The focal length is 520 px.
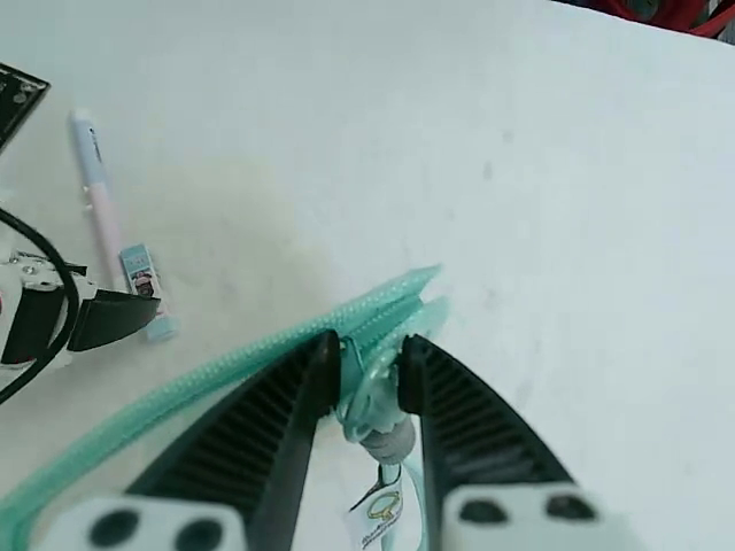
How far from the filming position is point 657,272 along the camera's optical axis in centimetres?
33.9

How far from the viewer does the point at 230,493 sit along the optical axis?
0.274 ft

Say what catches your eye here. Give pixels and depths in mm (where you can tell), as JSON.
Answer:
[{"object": "eraser", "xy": [147, 287]}, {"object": "pen", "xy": [98, 195], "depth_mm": 331}]

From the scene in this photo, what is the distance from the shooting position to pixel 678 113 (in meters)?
0.36

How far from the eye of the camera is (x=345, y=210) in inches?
13.32

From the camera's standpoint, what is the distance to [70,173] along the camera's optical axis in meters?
0.34

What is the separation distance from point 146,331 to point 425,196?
19.5cm

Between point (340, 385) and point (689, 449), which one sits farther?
point (689, 449)

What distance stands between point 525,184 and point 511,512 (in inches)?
11.69

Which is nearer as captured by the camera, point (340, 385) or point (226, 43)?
point (340, 385)

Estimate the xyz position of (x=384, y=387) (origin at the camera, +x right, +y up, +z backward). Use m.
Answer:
(0.001, -0.030, -0.138)

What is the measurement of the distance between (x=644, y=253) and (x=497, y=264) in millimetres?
98

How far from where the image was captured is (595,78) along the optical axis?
1.187 ft

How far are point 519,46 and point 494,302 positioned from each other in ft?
0.60

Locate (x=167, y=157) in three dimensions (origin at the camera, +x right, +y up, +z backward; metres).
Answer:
(-0.139, 0.077, -0.341)

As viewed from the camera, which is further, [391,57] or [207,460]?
[391,57]

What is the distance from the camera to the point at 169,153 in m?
0.34

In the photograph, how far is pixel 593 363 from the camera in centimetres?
32.8
